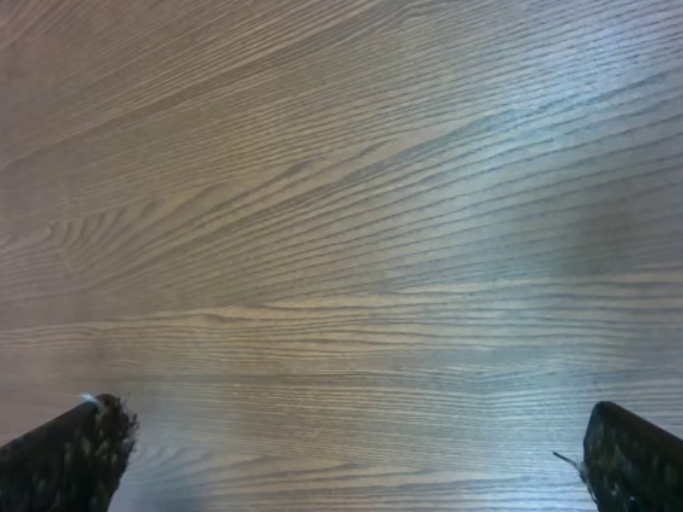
The surface at <477, 445> appears at a camera distance of 37.6 cm.
A straight line from the surface at <379, 243> to the surface at <626, 470> would be 30.6 cm long.
From where the picture was taken, the surface at <7, 251> is about 62.6 cm away.
